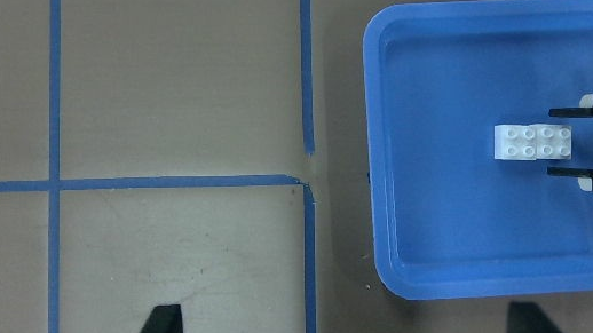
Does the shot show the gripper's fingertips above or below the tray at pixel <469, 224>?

In the shot, the gripper's fingertips are below the tray at pixel <469, 224>.

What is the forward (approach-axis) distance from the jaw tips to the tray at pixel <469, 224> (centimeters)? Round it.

Approx. 34 centimeters.

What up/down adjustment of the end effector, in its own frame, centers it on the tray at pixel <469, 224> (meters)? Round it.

Move the gripper 0.08 meters down.

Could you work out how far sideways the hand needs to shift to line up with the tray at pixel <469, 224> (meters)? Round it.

It comes to 0.14 meters right.

